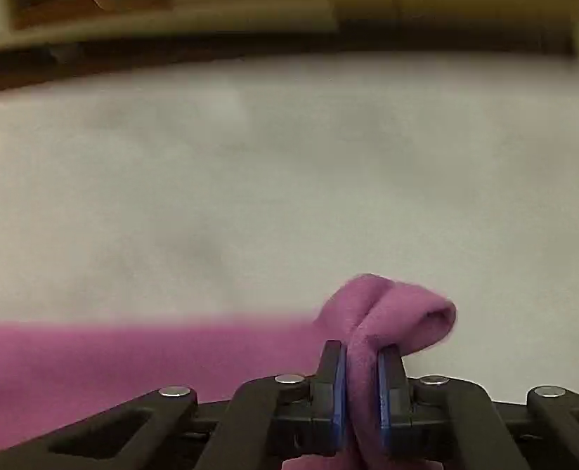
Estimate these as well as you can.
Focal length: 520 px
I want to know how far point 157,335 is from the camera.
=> 153 millimeters
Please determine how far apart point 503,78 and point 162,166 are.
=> 257 millimeters
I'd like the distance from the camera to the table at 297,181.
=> 260 millimeters
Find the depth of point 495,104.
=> 326 millimeters
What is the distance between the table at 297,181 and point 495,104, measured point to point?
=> 161 millimeters
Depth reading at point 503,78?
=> 360 millimeters
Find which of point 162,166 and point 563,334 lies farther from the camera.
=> Point 162,166
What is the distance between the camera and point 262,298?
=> 202 millimeters
